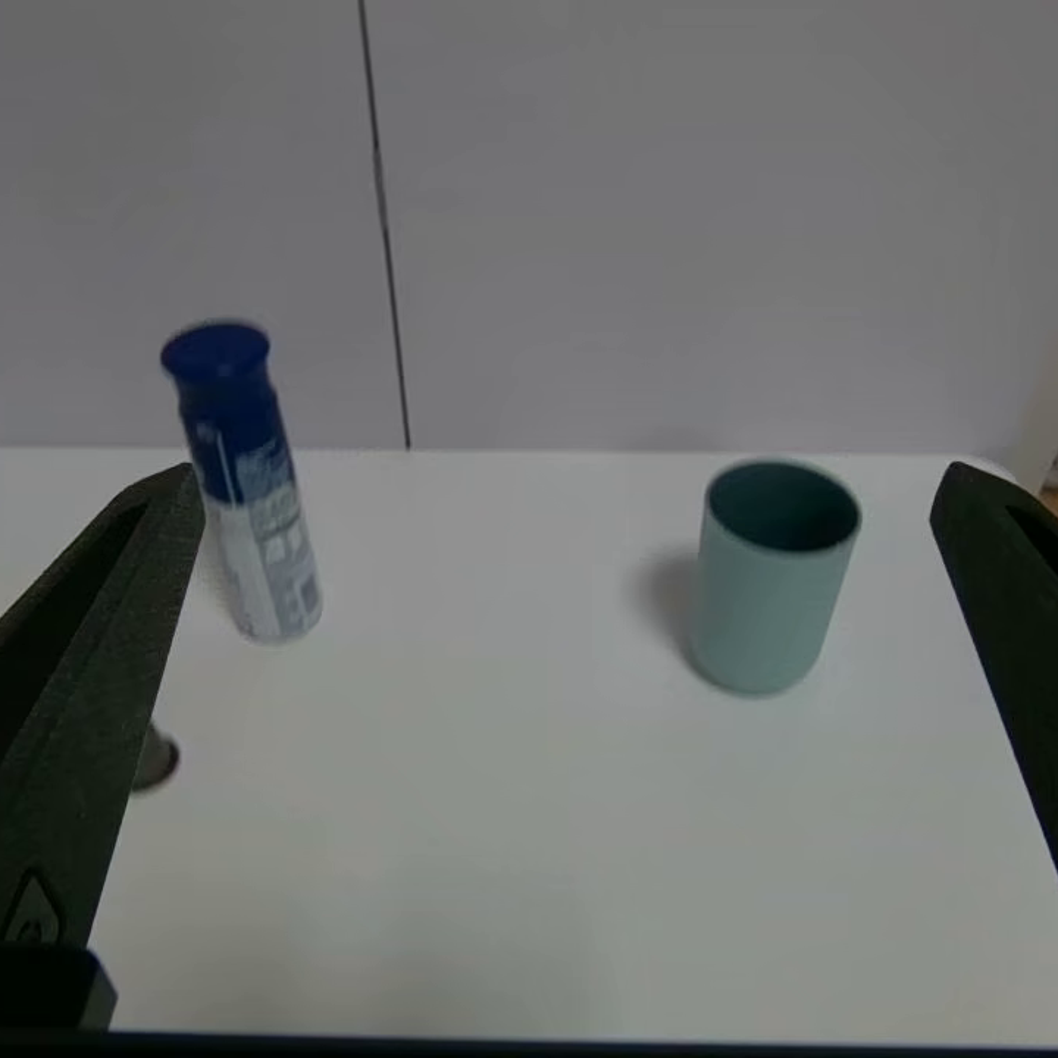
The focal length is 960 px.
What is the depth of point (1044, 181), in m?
0.503
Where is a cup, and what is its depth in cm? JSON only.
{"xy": [769, 575], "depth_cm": 42.2}
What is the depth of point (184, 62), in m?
0.496
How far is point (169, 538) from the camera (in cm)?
10.9
